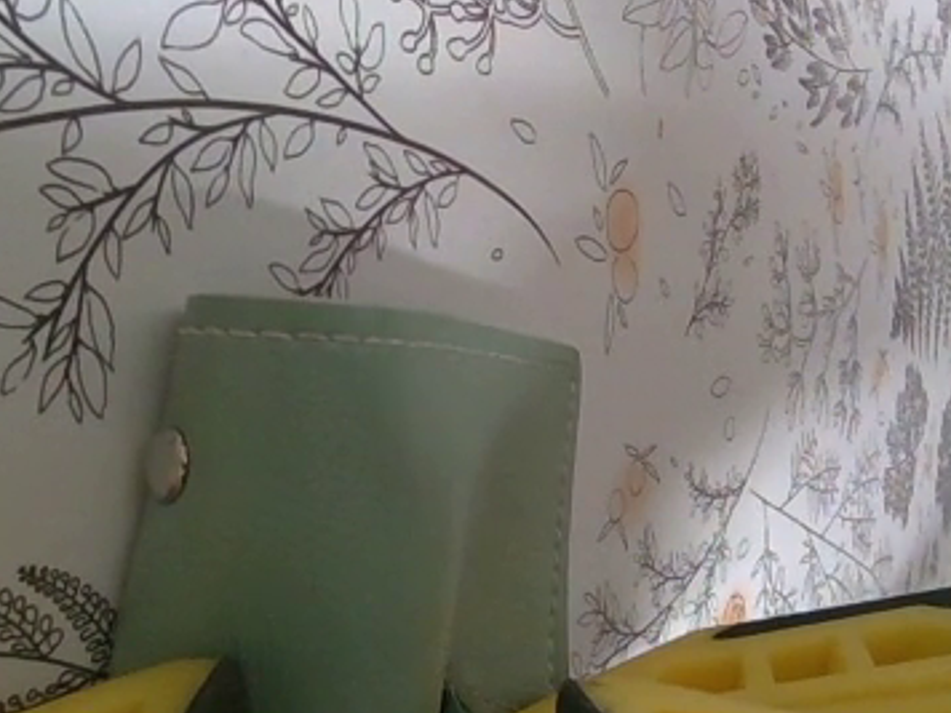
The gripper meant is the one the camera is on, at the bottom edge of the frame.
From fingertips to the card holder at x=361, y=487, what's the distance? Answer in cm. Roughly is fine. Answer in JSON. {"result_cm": 2}
